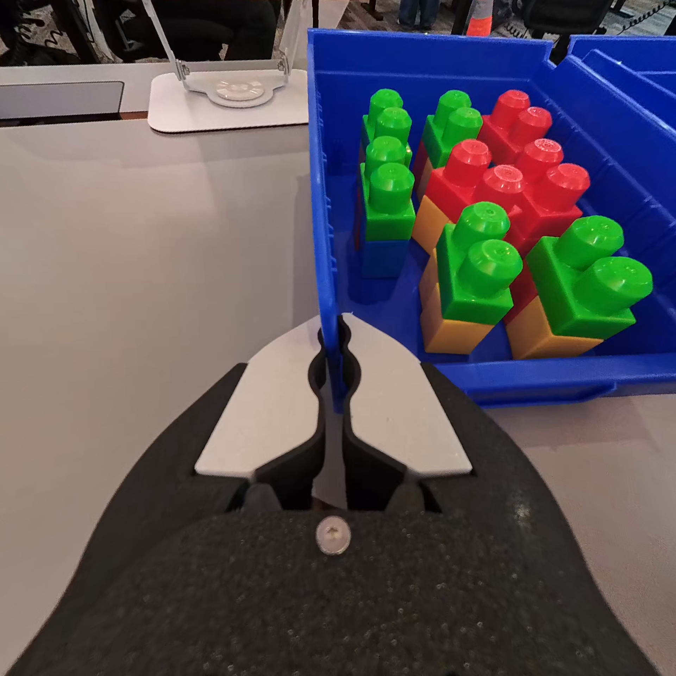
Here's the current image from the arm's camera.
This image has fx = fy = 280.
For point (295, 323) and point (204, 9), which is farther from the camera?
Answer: Point (204, 9) is further.
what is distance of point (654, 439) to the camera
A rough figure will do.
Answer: I'd say 18 centimeters.
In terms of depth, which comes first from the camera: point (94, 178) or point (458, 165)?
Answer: Point (458, 165), it seems.
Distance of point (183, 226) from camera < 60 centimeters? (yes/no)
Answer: yes
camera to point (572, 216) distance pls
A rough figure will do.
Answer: It's 18 centimeters away.
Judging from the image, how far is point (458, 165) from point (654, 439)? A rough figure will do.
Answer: I get 21 centimeters.
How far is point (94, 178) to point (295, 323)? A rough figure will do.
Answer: That's roughly 27 centimeters.
